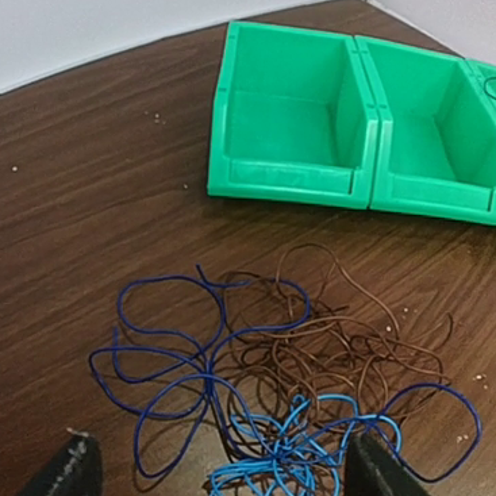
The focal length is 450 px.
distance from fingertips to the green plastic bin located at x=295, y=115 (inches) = 15
